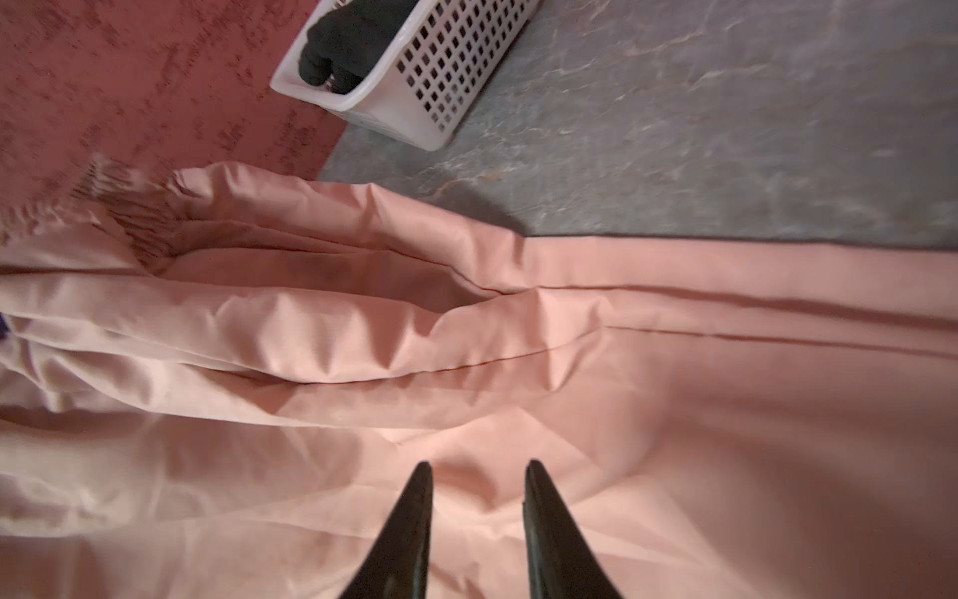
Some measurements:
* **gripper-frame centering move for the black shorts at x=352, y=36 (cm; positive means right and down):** -11, -15
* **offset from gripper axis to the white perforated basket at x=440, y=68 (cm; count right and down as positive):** -2, -12
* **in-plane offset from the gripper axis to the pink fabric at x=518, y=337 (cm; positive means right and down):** +3, +2
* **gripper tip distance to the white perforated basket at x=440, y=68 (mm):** 311
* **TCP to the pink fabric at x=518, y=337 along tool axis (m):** 0.10
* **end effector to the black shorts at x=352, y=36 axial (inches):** 13
